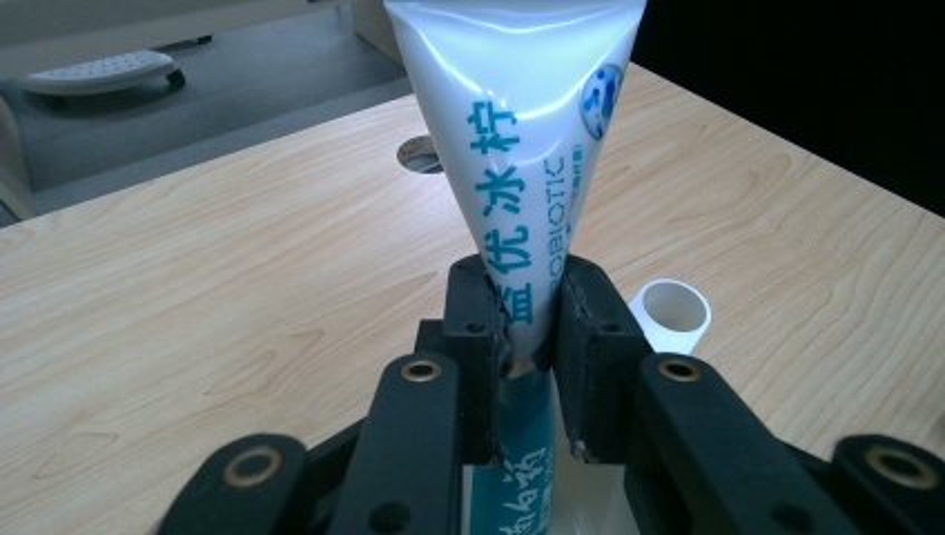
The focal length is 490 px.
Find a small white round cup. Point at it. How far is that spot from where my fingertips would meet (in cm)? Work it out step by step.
Where the fingertips would meet: pixel (514, 299), depth ≈ 11.4 cm
Small white round cup: pixel (671, 308), depth ≈ 15.9 cm
Ahead = object depth − fingertip depth = 15.9 − 11.4 = 4.5 cm
Right of the fingertips ≈ 5.6 cm
Down from the fingertips ≈ 0.6 cm
Distance = √(ahead² + right² + down²) = √(4.5² + 5.6² + 0.6²) = 7.2 cm
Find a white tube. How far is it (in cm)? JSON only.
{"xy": [515, 61], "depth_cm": 7.2}
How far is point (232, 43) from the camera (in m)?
1.884
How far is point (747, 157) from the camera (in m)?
0.373
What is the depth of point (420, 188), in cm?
34.0
